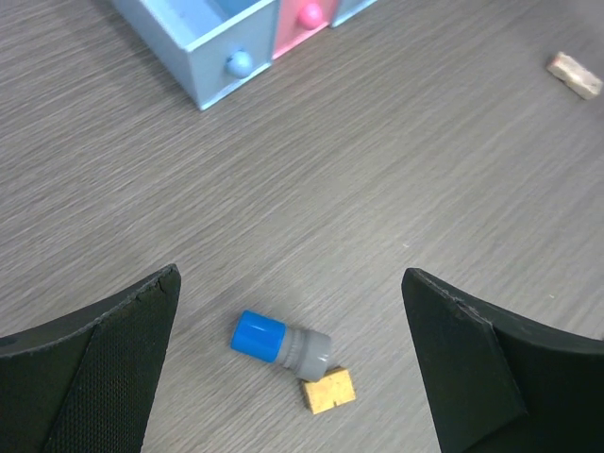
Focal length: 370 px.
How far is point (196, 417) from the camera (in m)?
0.245
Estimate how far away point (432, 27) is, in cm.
36.0
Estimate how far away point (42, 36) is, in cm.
27.7
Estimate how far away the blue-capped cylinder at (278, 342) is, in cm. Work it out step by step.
Actual size ≈ 6.4 cm
Opposite edges: (237, 326), (328, 363)
Size in pixels = sqrt((328 - 237)^2 + (363 - 326)^2) = 98 px
Depth = focal length * actual size / size in pixels = 370 * 6.4 / 98 = 24.2 cm
